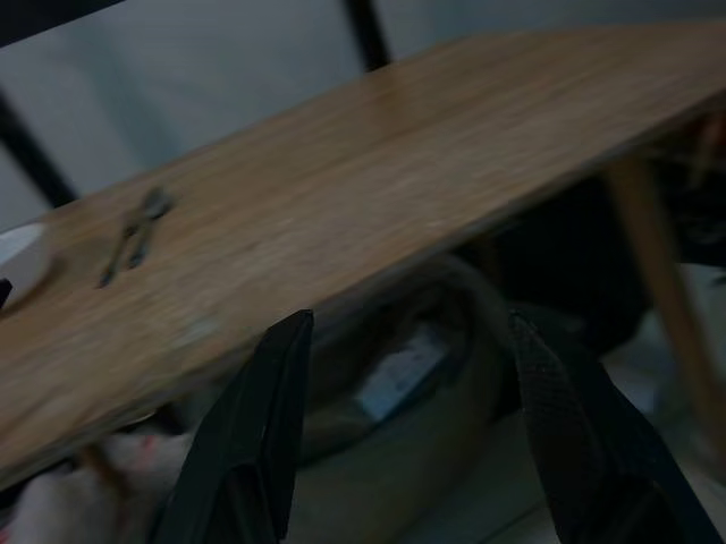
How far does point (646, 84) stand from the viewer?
16.20 inches

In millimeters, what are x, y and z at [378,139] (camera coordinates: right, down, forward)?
(17, -132, 496)

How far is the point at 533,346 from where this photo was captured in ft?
0.317

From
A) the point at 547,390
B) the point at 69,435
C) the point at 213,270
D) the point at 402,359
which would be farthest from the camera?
the point at 402,359

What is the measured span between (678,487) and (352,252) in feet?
0.823

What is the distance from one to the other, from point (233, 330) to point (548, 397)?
0.720ft

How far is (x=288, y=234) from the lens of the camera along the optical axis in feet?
1.187

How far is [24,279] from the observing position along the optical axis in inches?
18.00

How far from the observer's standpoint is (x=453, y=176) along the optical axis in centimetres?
36.5

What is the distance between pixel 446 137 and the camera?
1.451 feet

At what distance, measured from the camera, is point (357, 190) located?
39.4 cm

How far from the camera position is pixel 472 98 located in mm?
526

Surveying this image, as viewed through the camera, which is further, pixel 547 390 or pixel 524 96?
pixel 524 96

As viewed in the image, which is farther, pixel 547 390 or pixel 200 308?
pixel 200 308

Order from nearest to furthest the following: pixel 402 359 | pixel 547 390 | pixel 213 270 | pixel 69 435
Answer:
pixel 547 390 < pixel 69 435 < pixel 213 270 < pixel 402 359

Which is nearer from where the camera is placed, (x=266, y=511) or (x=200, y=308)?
(x=266, y=511)

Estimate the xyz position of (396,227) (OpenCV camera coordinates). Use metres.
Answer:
(0.024, -0.025, 0.322)

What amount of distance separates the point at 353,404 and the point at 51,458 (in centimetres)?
42.1

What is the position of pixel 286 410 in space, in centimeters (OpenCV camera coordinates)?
(-1.3, 2.6, 8.0)

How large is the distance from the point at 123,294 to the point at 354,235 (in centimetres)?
19.4

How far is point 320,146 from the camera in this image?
1.783 feet

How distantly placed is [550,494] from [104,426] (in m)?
0.251

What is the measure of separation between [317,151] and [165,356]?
31.9cm
